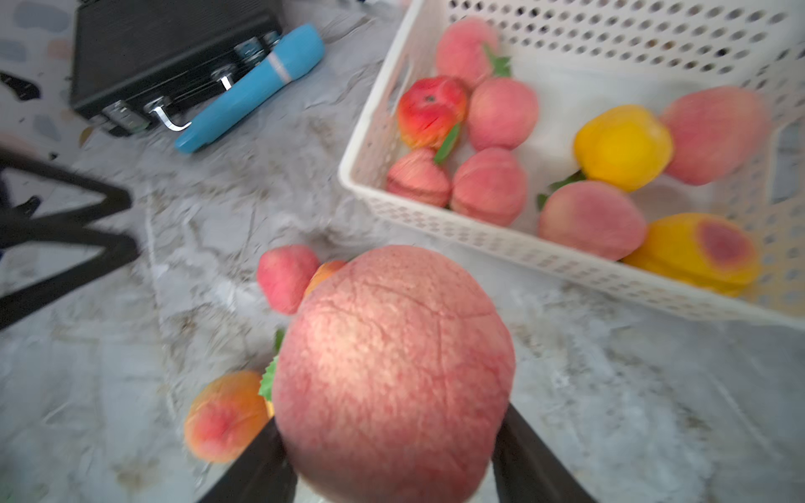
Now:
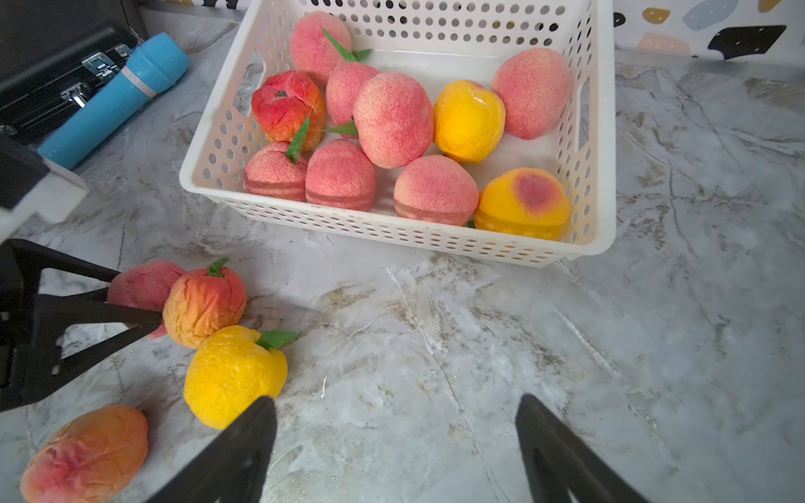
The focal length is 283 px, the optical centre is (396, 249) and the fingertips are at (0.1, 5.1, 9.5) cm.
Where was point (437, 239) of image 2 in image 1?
[588, 272]
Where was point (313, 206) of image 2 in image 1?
[464, 217]
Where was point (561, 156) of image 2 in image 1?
[737, 202]
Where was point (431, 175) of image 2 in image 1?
[601, 205]
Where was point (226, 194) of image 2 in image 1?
[377, 194]
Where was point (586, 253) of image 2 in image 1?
[789, 324]
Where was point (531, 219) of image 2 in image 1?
[715, 272]
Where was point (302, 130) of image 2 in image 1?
[450, 138]
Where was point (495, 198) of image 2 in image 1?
[671, 241]
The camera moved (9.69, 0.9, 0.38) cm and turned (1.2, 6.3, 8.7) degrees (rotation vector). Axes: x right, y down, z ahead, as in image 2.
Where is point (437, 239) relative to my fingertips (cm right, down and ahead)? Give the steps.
In image 1: (588, 272)
Lens distortion: small
With the camera's turn undone = (588, 272) rotated by (-1.2, -6.3, -8.7) degrees = (547, 251)
Parallax in x = 547 - 437 = 110 px
Pixels from centre = 547 - 396 = 151 px
Depth = (focal length * move right - pixels from centre * move ahead) / parallax = (283 * 9.69 - 151 * 0.38) / 110 = (2742.27 - 57.38) / 110 = 2684.89 / 110 = 24.4 cm
Right of the camera = (x - centre x) * depth / focal length = (437 - 396) * 24.4 / 283 = 3.5 cm
Down from the camera = (y - centre y) * depth / focal length = (239 - 249) * 24.4 / 283 = -0.9 cm
From the fingertips = (right, down, depth) - fingertips = (3.5, -0.9, 24.4) - (0.1, 5.1, 9.5) = (3.4, -6.0, 14.9) cm
Between the fingers? no
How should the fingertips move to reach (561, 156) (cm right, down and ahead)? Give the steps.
In image 1: (737, 202)
Lens distortion: small
With the camera's turn undone = (737, 202) rotated by (-1.2, -6.3, -8.7) degrees = (659, 170)
Parallax in x = 659 - 561 = 98 px
Pixels from centre = 659 - 396 = 263 px
Depth = (focal length * move right - pixels from centre * move ahead) / parallax = (283 * 9.69 - 263 * 0.38) / 98 = (2742.27 - 99.94) / 98 = 2642.33 / 98 = 27.0 cm
Right of the camera ~ 15.8 cm
Down from the camera ~ -8.3 cm
From the fingertips = (right, down, depth) - fingertips = (15.8, -8.3, 27.0) - (0.1, 5.1, 9.5) = (15.7, -13.4, 17.5) cm
Between the fingers? no
